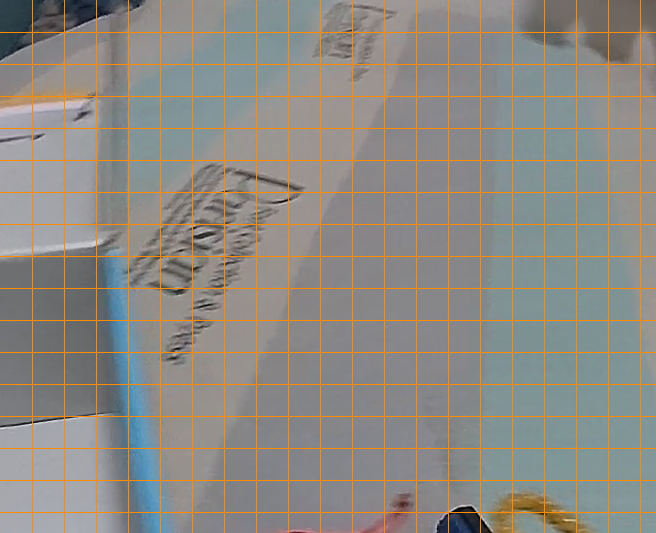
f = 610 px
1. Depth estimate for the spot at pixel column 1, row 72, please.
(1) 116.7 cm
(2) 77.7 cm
(2)
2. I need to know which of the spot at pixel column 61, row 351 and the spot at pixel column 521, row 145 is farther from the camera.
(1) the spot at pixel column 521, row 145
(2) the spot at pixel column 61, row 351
(1)
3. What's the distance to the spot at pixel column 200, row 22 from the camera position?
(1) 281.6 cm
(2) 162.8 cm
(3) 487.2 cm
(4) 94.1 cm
(4)
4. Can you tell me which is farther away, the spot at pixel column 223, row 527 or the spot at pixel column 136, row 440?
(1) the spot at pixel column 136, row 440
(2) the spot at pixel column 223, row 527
(2)
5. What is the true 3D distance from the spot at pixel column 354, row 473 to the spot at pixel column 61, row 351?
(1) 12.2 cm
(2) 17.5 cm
(2)
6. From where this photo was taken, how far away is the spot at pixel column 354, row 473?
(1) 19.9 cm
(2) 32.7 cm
(2)
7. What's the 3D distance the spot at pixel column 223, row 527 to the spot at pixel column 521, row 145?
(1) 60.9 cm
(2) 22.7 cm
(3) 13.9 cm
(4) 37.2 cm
(1)
